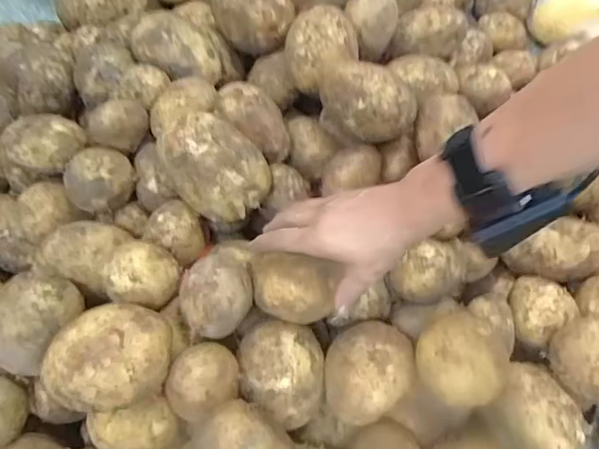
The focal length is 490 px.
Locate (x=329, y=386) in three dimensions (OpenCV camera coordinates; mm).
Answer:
(28, 153, 464)

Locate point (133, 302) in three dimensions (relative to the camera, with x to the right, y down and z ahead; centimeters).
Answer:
(-15.3, 7.1, 45.2)

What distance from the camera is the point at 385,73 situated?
50.0cm

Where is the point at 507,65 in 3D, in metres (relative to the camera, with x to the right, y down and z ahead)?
(0.319, -0.243, 0.754)

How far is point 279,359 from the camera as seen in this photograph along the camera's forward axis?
18.07 inches

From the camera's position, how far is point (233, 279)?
0.435m

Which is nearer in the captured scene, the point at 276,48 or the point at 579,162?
the point at 579,162

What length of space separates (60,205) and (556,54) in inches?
29.11

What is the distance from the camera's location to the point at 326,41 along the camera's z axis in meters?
0.555

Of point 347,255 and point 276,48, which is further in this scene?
point 276,48

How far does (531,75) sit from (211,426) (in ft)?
2.188

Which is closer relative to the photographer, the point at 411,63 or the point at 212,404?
the point at 212,404

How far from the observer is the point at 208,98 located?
0.519 metres

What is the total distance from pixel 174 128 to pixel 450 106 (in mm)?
287

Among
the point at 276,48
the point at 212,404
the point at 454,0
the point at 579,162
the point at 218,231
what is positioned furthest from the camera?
the point at 454,0

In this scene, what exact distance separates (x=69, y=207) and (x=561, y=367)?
519mm

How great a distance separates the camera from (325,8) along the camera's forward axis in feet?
1.898

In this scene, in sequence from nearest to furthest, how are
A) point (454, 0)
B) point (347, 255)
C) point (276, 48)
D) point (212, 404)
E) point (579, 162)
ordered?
point (579, 162) → point (347, 255) → point (212, 404) → point (276, 48) → point (454, 0)

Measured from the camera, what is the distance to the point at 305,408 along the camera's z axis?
1.519 feet

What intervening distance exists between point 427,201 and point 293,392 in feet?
0.747

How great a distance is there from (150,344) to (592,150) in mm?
350

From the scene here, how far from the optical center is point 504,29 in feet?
2.501

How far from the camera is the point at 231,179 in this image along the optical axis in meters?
0.477
